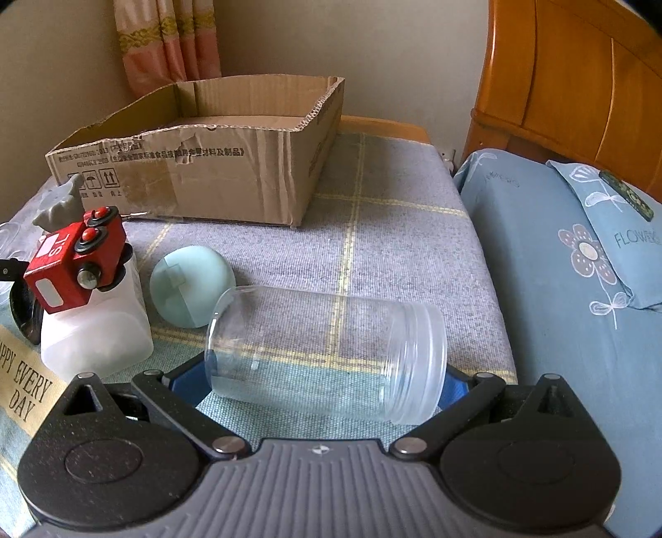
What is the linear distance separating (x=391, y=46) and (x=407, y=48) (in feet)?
0.16

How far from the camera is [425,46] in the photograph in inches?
25.15

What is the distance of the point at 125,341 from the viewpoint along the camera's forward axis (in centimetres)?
13.1

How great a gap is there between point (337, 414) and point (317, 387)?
1.5cm

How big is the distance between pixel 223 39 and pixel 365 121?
731mm

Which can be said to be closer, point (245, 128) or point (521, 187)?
point (245, 128)

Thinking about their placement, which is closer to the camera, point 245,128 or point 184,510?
point 184,510

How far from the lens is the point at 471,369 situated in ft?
0.50

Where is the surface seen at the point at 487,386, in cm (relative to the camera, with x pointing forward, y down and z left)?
(7.9, 3.1, -5.0)

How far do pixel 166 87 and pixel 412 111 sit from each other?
2.372ft

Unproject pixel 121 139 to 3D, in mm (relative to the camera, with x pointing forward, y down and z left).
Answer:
(177, -108, 149)

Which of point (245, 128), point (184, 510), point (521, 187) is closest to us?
point (184, 510)

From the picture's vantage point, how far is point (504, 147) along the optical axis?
0.61 m

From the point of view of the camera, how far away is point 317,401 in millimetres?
117

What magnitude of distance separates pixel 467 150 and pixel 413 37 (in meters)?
0.36

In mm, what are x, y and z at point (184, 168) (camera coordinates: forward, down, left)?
(193, -82, 96)

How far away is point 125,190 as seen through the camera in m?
0.21

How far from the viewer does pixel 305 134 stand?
18.1 centimetres

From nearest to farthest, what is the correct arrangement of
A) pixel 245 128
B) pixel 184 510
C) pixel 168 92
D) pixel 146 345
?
pixel 184 510 < pixel 146 345 < pixel 245 128 < pixel 168 92

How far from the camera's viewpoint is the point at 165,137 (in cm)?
17.6

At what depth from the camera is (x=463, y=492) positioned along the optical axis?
1.55 inches

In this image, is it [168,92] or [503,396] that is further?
[168,92]

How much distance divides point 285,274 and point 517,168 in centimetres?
64.7
